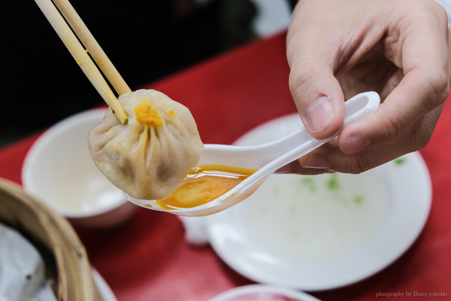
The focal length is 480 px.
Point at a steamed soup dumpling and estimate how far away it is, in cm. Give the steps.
Location: (147, 145)
Edge pixels: (99, 169), (194, 120)
Apparent size = sqrt((194 - 99)**2 + (169 - 120)**2) = 107 px
Real size ~ 4.9 cm
Distance = focal length * real size / apparent size = 480 * 4.9 / 107 = 22.0 cm
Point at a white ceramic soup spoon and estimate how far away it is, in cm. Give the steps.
Location: (263, 158)
Edge pixels: (146, 207), (378, 99)
Apparent size = sqrt((378 - 146)**2 + (207 - 99)**2) = 256 px
Real size ~ 12.6 cm
Distance = focal length * real size / apparent size = 480 * 12.6 / 256 = 23.6 cm
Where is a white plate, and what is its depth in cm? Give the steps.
Location: (322, 221)
Edge pixels: (208, 239), (430, 201)
Apparent size = sqrt((430 - 208)**2 + (239 - 201)**2) = 225 px
Real size ~ 14.9 cm
Distance = focal length * real size / apparent size = 480 * 14.9 / 225 = 31.8 cm
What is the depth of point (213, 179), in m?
0.256
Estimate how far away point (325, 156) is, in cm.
25.0
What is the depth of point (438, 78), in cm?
21.0
